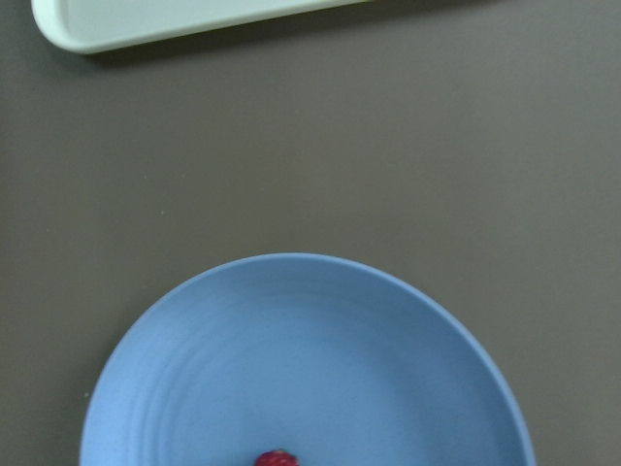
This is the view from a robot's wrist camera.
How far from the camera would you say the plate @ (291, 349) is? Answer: ~0.242 meters
